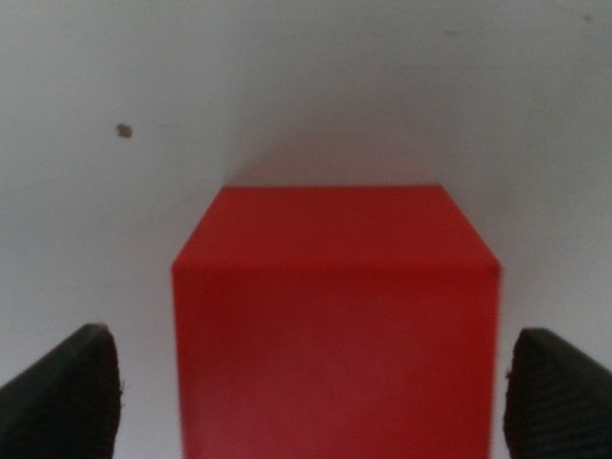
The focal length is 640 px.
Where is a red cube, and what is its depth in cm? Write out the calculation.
Pixel: (335, 322)
Endpoints: (175, 321), (498, 321)
Span in the image = 498 − 175 = 323 px
Real span ≈ 5.2 cm
Depth = focal length × real span ÷ span in the image = 640 × 5.2 ÷ 323 = 10.3 cm
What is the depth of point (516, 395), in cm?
11.4
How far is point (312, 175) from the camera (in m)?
0.141
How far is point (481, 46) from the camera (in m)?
0.134
